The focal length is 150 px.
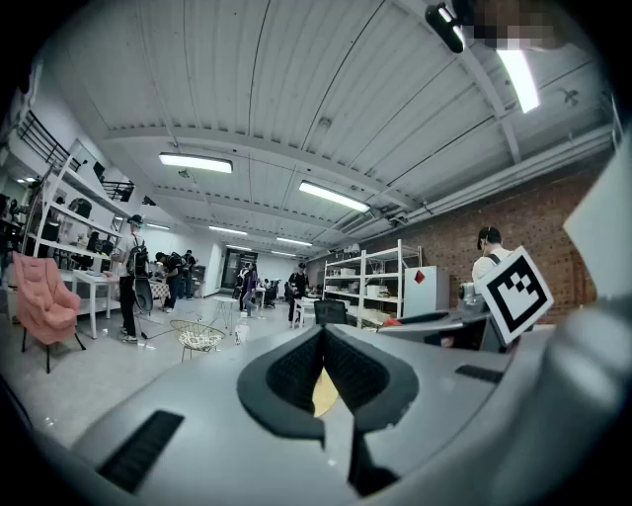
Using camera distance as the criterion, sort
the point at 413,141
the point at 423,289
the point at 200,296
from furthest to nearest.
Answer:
the point at 200,296 → the point at 423,289 → the point at 413,141

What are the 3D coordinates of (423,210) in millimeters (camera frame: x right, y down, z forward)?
(1843, -731, 2264)

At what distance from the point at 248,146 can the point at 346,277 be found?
336.7 centimetres

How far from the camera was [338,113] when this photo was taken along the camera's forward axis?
1.276m

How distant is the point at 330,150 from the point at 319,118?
1.708 feet

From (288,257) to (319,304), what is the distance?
3997mm

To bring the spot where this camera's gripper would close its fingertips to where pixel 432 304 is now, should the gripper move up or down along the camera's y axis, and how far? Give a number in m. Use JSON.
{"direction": "down", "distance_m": 0.673}

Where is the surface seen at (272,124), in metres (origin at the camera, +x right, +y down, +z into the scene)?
(-0.564, -1.558, 1.451)

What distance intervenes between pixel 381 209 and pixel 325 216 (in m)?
1.442

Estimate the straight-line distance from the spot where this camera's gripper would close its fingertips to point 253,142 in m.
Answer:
2.270

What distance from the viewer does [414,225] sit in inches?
111.93

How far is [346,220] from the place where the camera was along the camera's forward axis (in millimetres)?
3912

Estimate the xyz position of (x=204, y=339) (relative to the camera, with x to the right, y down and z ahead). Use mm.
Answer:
(-1162, 904, 1181)

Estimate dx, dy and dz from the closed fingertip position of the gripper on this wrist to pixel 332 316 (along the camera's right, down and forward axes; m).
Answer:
(0.183, 0.839, 1.826)

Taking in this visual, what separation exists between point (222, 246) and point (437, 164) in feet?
22.317

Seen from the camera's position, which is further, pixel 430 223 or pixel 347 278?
pixel 347 278

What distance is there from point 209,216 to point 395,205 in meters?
5.507

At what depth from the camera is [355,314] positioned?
2990 mm

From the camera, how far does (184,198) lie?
2839mm

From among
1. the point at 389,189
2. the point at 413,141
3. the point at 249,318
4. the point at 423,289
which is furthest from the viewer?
the point at 249,318

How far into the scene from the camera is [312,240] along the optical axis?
17.391ft

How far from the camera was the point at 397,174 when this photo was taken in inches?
81.13

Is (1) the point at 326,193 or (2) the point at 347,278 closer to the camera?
(1) the point at 326,193

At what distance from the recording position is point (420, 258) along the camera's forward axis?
8.193ft

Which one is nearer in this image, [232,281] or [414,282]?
[414,282]

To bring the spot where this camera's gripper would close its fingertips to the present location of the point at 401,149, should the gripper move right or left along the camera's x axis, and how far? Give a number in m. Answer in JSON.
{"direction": "right", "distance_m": 1.091}

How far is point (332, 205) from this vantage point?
326.2 cm
